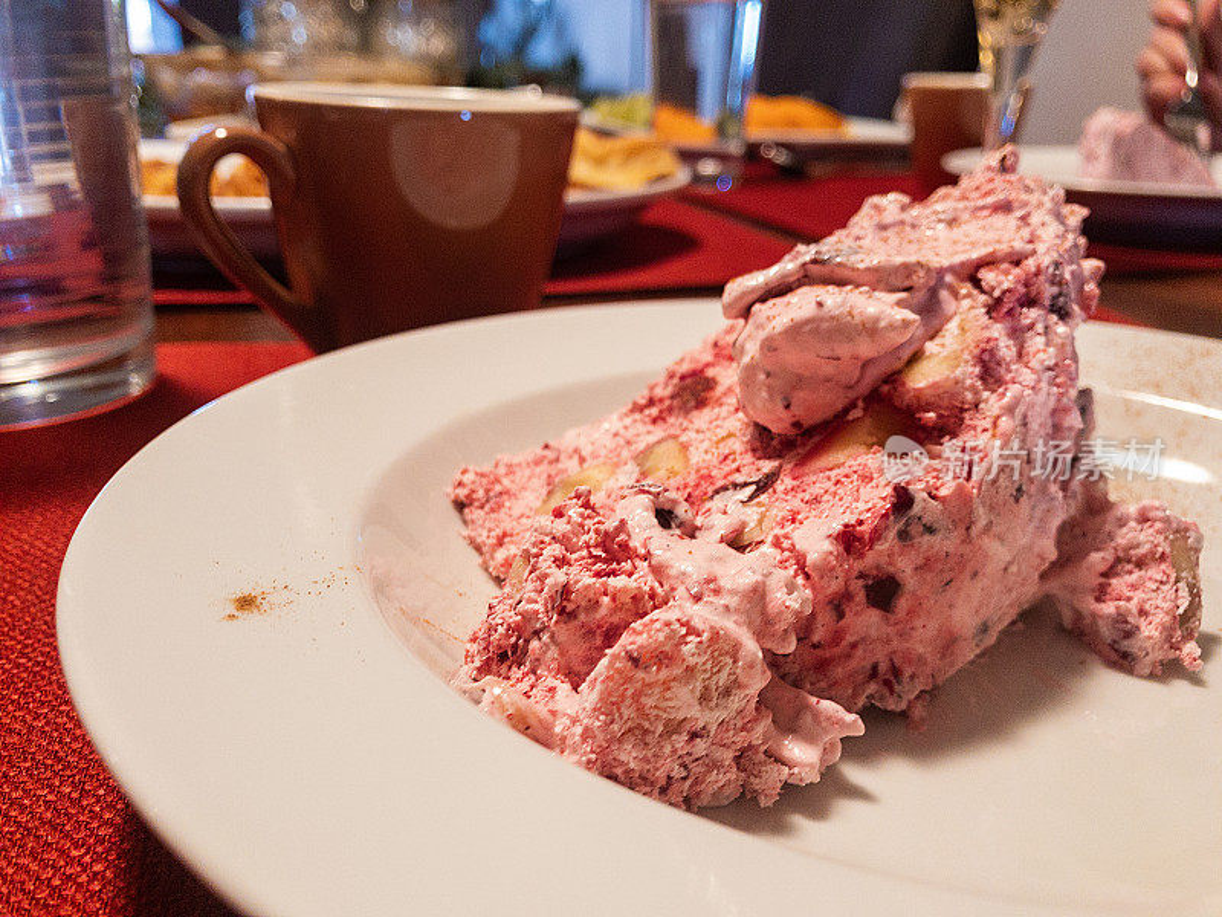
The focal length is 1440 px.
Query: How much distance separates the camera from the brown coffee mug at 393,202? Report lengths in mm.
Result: 440 millimeters
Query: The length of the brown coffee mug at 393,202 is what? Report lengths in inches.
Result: 4.6 inches
